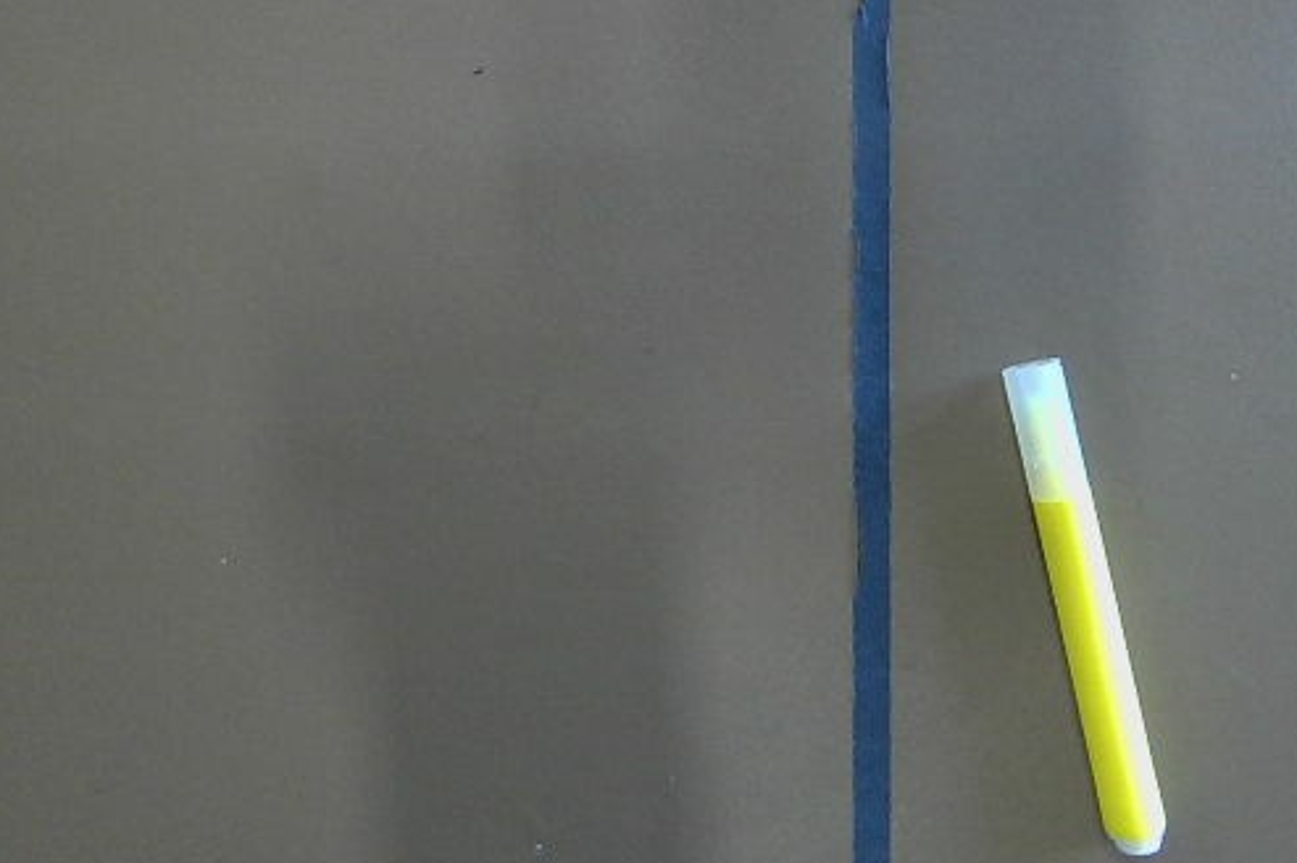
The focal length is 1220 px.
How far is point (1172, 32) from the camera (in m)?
0.328
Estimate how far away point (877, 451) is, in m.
0.336
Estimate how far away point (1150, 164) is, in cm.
33.0
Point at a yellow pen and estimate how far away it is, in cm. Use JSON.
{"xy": [1064, 511], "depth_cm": 32.7}
